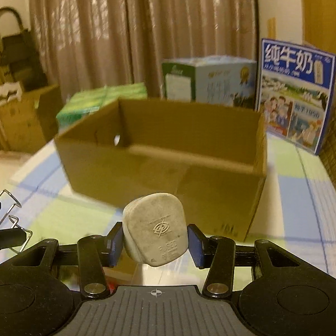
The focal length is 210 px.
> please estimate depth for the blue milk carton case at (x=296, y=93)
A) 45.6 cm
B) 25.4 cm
A) 45.6 cm
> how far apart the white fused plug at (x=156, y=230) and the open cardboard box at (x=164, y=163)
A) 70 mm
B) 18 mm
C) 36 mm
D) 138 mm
D) 138 mm
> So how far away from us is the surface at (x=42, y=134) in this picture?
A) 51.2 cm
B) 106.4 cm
B) 106.4 cm
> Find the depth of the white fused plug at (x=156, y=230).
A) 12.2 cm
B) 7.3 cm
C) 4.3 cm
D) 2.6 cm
A) 12.2 cm
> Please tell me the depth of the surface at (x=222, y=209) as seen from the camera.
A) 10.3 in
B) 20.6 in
A) 10.3 in
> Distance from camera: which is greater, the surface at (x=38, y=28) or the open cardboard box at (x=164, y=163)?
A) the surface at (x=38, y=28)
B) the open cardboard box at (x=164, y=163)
A) the surface at (x=38, y=28)
